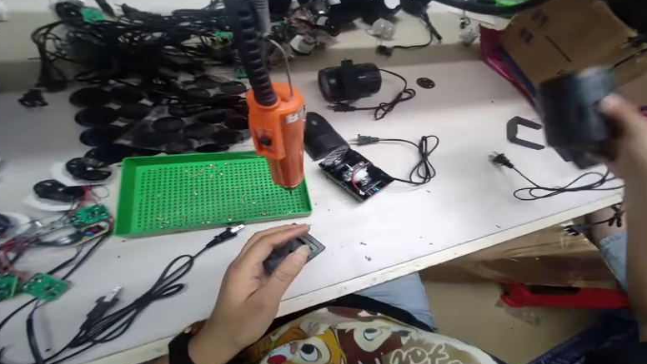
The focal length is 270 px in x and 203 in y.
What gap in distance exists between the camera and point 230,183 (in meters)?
0.438

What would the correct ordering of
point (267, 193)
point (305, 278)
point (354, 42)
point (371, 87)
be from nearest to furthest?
point (305, 278) → point (267, 193) → point (371, 87) → point (354, 42)

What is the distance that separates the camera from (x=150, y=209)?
416 mm

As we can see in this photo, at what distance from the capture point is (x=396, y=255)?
40.0 centimetres

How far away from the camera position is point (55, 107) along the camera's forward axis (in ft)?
1.609

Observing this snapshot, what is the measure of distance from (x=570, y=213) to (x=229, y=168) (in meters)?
0.636

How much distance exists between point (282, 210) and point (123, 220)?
213 millimetres

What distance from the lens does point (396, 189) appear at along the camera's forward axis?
46.4 centimetres

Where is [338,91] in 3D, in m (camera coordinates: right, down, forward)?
(0.030, -0.218, 0.495)

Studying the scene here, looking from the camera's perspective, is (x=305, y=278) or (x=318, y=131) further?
(x=318, y=131)

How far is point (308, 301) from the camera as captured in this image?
0.354m

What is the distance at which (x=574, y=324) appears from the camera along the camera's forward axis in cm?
97.2

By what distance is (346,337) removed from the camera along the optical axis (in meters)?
0.233

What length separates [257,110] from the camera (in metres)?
0.162

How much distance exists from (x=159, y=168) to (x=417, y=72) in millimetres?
607

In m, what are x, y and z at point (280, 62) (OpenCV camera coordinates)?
(-0.086, -0.329, 0.580)

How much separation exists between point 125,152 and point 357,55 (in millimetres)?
548

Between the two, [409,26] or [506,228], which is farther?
[409,26]

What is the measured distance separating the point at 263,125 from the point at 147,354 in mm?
380

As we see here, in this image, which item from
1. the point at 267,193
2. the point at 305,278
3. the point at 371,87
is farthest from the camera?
the point at 371,87

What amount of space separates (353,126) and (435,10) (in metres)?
0.608

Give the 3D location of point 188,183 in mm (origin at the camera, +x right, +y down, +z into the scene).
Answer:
(-201, 4, 437)

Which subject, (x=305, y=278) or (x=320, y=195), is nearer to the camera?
(x=305, y=278)
